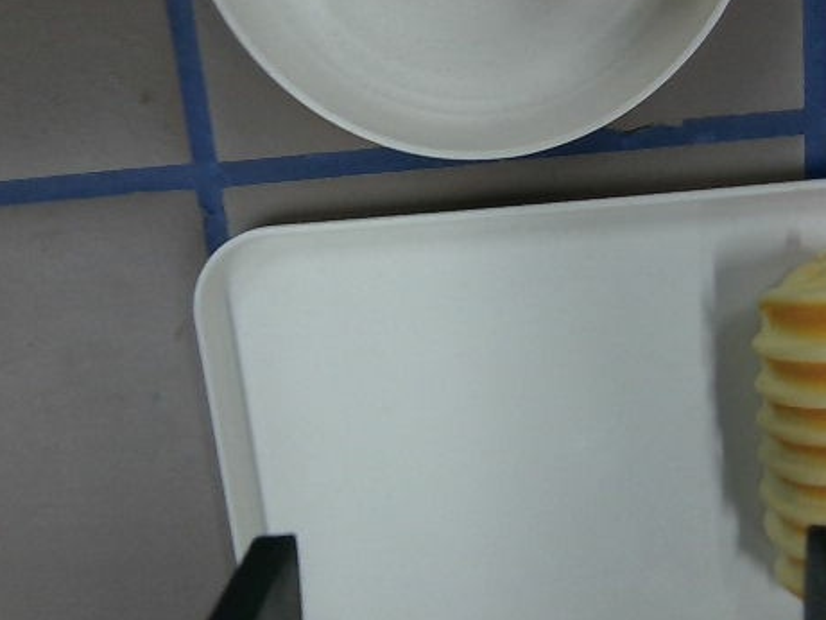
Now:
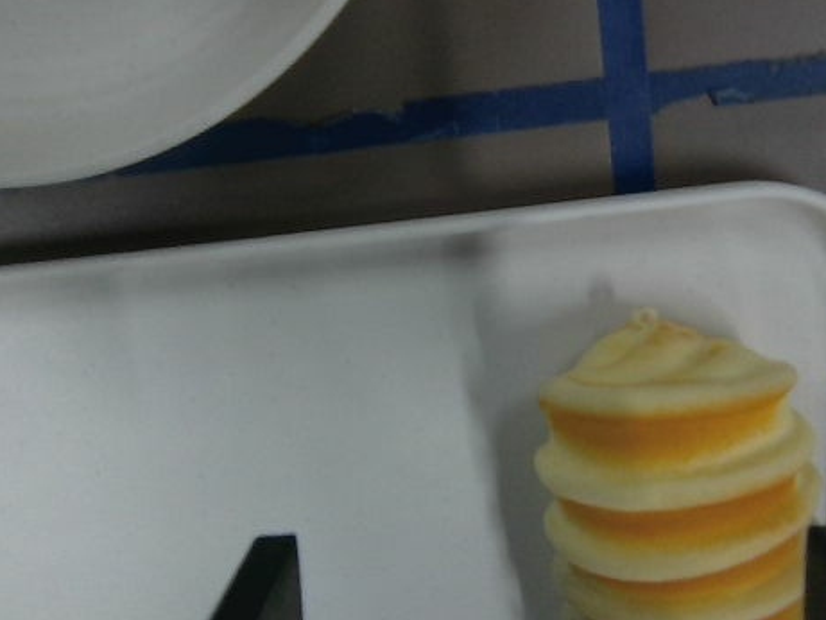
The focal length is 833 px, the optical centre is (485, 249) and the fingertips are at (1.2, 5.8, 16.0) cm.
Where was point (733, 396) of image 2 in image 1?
out of view
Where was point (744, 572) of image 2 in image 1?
out of view
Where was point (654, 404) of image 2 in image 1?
out of view
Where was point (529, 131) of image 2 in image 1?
[756, 140]
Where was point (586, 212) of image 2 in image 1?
[790, 189]
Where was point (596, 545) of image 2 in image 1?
[797, 388]
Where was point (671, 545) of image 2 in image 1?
out of view
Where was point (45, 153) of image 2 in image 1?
[497, 141]
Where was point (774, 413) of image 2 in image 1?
out of view
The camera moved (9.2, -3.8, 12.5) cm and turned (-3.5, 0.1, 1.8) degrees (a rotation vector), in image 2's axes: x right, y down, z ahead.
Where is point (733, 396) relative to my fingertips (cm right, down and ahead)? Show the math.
In image 1: out of view, so can't triangulate
Depth by eye ≈ 17.7 cm
Right of the camera = (x - centre x) · depth / focal length = (733 - 485) · 17.7 / 833 = 5.3 cm
Down from the camera = (y - centre y) · depth / focal length = (396 - 249) · 17.7 / 833 = 3.1 cm
From the fingertips = (right, down, depth) - fingertips = (5.3, 3.1, 17.7) - (1.2, 5.8, 16.0) = (4.1, -2.7, 1.7) cm
Between the fingers? no
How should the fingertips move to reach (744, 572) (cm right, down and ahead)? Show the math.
In image 1: out of view, so can't triangulate
Depth by eye ≈ 18.2 cm
Right of the camera = (x - centre x) · depth / focal length = (744 - 485) · 18.2 / 833 = 5.7 cm
Down from the camera = (y - centre y) · depth / focal length = (572 - 249) · 18.2 / 833 = 7.1 cm
From the fingertips = (right, down, depth) - fingertips = (5.7, 7.1, 18.2) - (1.2, 5.8, 16.0) = (4.5, 1.3, 2.2) cm
Between the fingers? no
